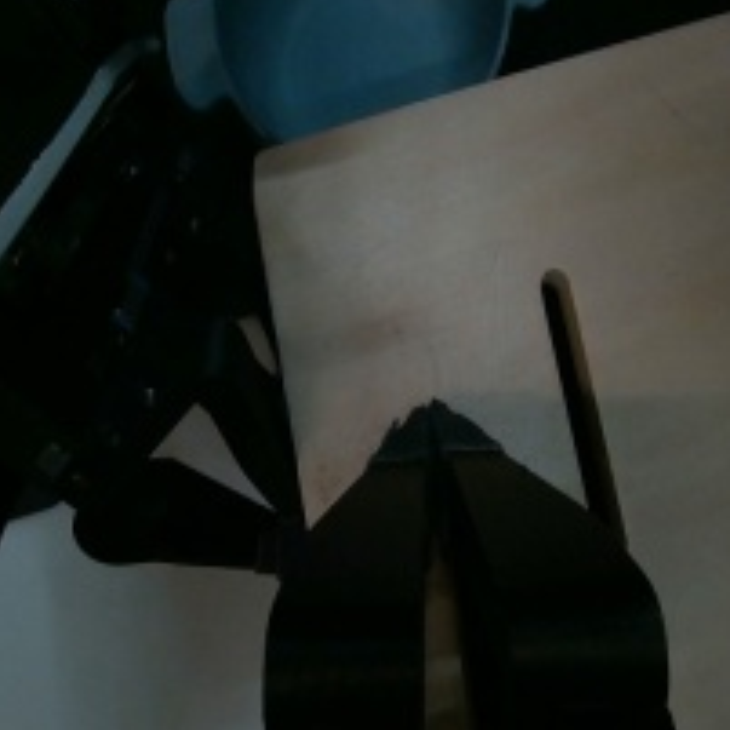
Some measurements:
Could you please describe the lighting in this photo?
Very dim and dark
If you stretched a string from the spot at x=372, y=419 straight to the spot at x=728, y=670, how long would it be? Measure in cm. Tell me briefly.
~9.7 centimeters
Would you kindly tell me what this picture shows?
A dark two-fingered gripper points at a light wooden board with a slot in it, with a blue-grey bowl-like container beyond the board and dark objects to the left.
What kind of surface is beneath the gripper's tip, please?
A pale wooden board with a slot
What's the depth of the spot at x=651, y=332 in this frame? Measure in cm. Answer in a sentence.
The camera is 13.6 centimeters from the spot at x=651, y=332.
